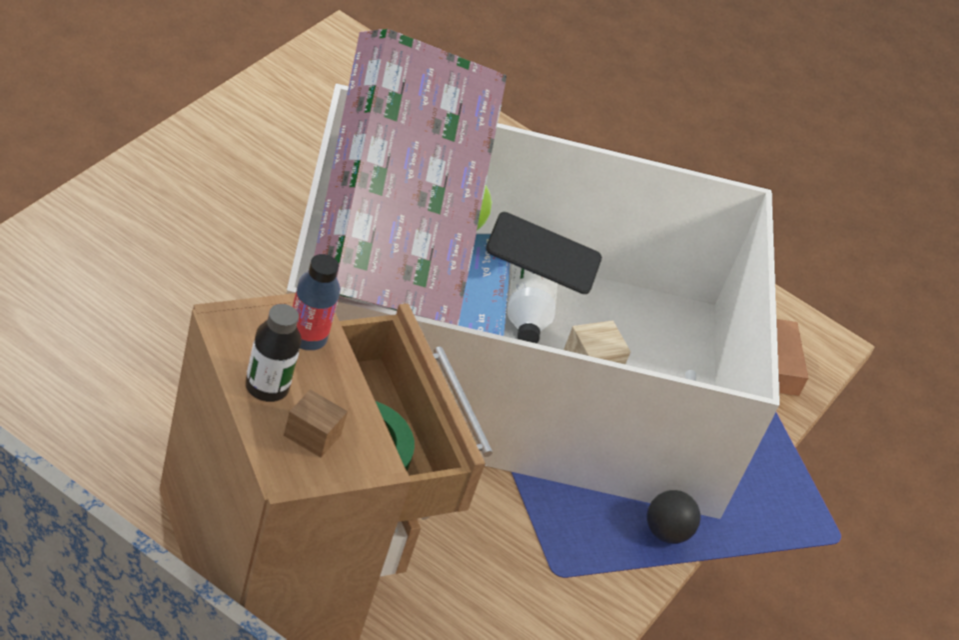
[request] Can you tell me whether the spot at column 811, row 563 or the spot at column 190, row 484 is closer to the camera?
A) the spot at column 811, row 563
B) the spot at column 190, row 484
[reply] B) the spot at column 190, row 484
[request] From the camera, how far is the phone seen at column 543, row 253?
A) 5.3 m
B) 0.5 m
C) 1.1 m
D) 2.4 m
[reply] D) 2.4 m
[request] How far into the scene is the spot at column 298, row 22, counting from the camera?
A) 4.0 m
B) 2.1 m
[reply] A) 4.0 m
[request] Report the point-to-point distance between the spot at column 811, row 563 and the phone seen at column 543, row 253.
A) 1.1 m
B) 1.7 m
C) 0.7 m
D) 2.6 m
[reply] A) 1.1 m
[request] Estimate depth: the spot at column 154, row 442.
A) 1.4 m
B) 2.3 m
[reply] B) 2.3 m
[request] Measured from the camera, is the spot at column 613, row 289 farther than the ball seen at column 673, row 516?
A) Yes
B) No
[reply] A) Yes
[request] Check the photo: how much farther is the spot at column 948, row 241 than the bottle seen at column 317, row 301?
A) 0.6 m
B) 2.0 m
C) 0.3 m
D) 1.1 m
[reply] B) 2.0 m
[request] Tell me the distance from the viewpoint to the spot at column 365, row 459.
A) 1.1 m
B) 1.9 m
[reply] B) 1.9 m
